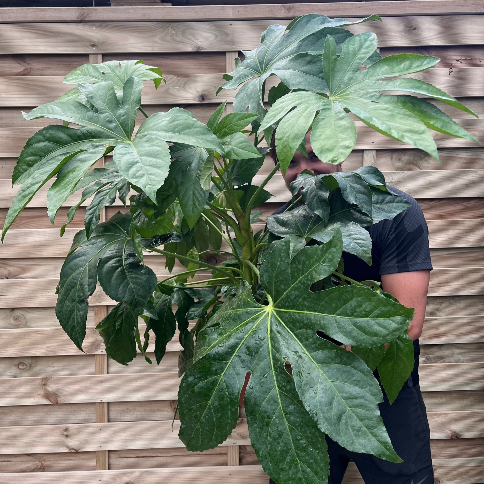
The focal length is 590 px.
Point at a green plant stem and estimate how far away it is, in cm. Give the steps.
Pixel: (198, 263)
Edges: (152, 247), (239, 282)
Apparent size = sqrt((239 - 152)^2 + (282 - 247)^2) = 94 px
Real size: about 21.6 cm
Depth = focal length * real size / apparent size = 590 * 21.6 / 94 = 135.6 cm
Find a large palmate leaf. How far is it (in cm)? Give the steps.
Pixel: (362, 103)
Edges: (265, 117), (474, 113)
Apparent size = sqrt((474 - 265)^2 + (117 - 113)^2) = 209 px
Real size: about 38.0 cm
Depth = focal length * real size / apparent size = 590 * 38.0 / 209 = 107.3 cm
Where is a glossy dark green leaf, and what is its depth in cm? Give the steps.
Pixel: (306, 357)
Edges: (203, 448), (341, 239)
Apparent size = sqrt((341 - 203)^2 + (448 - 239)^2) = 250 px
Real size: about 47.1 cm
Depth = focal length * real size / apparent size = 590 * 47.1 / 250 = 111.2 cm
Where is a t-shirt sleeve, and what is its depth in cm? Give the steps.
Pixel: (403, 240)
Edges: (400, 271), (408, 195)
Apparent size = sqrt((408 - 400)^2 + (271 - 195)^2) = 76 px
Real size: about 19.4 cm
Depth = focal length * real size / apparent size = 590 * 19.4 / 76 = 150.6 cm
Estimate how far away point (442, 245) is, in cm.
199.7
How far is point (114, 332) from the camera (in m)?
1.43
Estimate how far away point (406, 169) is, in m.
2.01
